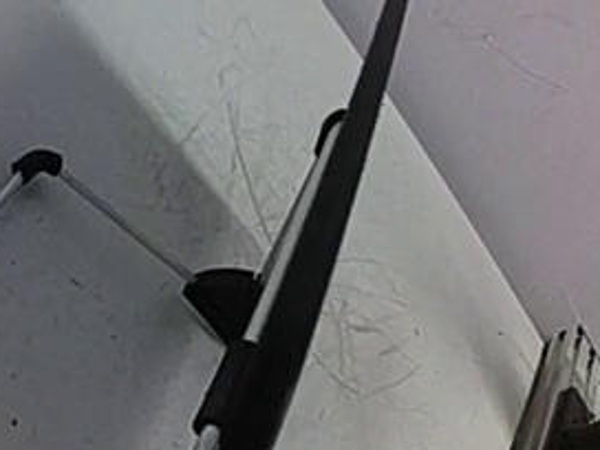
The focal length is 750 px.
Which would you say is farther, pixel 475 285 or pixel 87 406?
pixel 475 285

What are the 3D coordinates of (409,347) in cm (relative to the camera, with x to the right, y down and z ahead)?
(7.8, 8.7, 52.5)

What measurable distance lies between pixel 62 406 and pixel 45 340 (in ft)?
0.095

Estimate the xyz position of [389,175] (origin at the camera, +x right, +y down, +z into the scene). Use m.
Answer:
(0.077, -0.042, 0.645)

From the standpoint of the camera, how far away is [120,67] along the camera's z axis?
1.398 ft

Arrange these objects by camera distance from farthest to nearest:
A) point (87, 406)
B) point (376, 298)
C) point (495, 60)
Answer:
point (495, 60)
point (376, 298)
point (87, 406)

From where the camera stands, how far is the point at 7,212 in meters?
0.313

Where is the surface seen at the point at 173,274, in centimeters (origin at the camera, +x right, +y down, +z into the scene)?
(-6.4, 2.5, 37.6)

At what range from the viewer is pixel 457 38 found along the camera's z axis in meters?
0.727

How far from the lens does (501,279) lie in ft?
2.390

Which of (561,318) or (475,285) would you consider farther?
(561,318)

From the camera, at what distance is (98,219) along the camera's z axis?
1.165ft

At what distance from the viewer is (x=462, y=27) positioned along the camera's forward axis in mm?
723

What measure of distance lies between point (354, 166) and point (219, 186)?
33.1 centimetres

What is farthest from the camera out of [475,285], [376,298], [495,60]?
[495,60]

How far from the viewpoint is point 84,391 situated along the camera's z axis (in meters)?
0.299

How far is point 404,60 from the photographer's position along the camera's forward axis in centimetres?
75.5

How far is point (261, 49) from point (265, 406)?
0.519m

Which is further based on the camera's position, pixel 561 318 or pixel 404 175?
pixel 561 318

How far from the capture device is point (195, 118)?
18.15 inches

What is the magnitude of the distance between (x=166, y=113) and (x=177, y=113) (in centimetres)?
1.1

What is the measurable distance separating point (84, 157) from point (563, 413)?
0.485 metres

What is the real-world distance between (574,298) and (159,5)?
51.1cm
